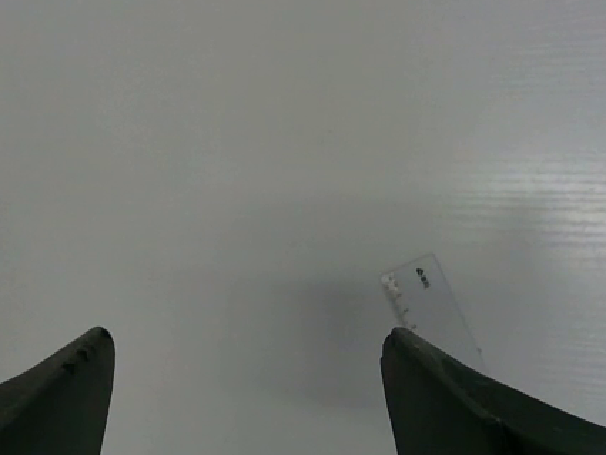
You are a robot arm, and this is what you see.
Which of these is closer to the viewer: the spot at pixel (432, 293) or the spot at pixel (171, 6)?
the spot at pixel (432, 293)
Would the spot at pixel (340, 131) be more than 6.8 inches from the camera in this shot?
yep
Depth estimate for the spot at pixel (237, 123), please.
14.3 inches
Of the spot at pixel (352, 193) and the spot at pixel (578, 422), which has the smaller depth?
the spot at pixel (578, 422)
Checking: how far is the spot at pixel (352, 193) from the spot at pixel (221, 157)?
3.6 inches
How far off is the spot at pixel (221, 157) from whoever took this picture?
14.4 inches
